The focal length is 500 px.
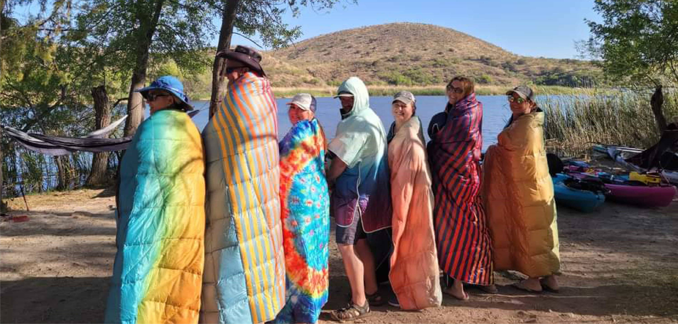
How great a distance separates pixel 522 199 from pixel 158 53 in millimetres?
7755

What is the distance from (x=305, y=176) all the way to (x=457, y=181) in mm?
1098

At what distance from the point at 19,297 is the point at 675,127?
784cm

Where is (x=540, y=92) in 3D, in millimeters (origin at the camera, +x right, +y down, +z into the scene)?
(5997, -2062, 14867)

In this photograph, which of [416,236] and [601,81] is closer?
[416,236]

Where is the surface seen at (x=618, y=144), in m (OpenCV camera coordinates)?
(6.44, -0.41, 11.49)

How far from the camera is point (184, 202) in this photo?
2.42 m

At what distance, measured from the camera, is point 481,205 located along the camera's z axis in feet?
11.6

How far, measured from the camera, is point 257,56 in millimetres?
2850

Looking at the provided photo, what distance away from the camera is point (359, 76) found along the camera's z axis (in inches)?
1944

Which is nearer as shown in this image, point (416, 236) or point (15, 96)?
point (416, 236)

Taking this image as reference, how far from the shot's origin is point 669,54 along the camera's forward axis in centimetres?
998

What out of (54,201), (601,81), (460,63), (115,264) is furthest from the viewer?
(460,63)

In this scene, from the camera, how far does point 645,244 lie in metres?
4.96

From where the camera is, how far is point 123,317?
7.39 ft

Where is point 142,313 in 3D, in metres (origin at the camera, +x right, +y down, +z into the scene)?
(-0.91, 0.70, 2.30)

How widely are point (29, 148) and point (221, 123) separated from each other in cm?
470

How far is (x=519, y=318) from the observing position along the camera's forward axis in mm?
3230

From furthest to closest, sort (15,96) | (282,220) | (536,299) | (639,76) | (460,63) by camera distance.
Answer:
(460,63)
(639,76)
(15,96)
(536,299)
(282,220)

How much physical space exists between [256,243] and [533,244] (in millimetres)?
2019

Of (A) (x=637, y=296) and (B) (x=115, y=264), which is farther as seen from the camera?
(A) (x=637, y=296)

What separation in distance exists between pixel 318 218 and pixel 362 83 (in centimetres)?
89

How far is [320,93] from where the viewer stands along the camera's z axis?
42344 mm
